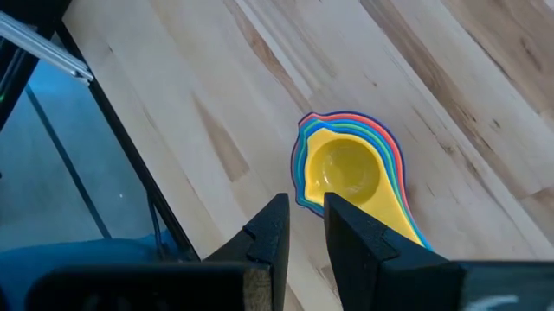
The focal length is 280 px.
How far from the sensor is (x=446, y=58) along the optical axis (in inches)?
8.69

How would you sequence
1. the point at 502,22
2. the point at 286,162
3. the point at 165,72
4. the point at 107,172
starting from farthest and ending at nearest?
the point at 107,172 > the point at 165,72 > the point at 286,162 > the point at 502,22

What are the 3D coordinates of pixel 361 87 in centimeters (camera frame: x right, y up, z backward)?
(7.1, 6.2, -25.0)

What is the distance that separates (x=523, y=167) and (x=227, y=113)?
26.9 centimetres

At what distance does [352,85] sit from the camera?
0.25 metres

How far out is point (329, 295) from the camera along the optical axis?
0.29 meters

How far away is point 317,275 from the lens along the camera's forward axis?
290 mm

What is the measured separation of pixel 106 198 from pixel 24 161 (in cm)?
102.2

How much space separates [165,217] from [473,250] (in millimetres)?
343

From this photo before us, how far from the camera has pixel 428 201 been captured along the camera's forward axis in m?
0.24

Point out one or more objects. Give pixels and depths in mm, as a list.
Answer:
- yellow cup (346, 173): 200 mm

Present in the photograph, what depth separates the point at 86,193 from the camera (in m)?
1.94

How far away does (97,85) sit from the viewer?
1.305ft

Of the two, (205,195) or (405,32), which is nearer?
(405,32)

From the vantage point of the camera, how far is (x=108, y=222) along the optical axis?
1.88 metres

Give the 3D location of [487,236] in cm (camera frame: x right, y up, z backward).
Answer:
(16.6, -6.4, -22.3)

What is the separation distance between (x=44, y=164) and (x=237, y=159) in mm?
2531

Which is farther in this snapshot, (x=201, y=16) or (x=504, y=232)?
(x=201, y=16)
